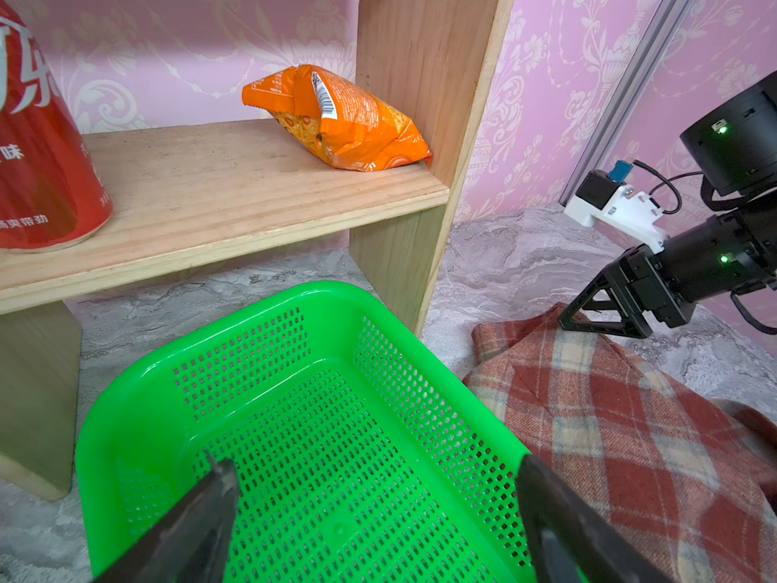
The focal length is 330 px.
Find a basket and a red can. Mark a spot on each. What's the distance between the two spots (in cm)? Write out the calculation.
Basket: at (320, 291), depth ≈ 36.7 cm
Red can: at (1, 126), depth ≈ 15.0 cm
Offset in the image plane ≈ 13.1 cm
Depth offset = 36.7 - 15.0 = 21.7 cm
Distance = sqrt(offset in the image plane^2 + depth offset^2) = sqrt(13.1^2 + 21.7^2) = 25.3 cm
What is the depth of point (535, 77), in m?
0.549
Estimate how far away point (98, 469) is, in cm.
22.5
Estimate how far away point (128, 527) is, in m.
0.211
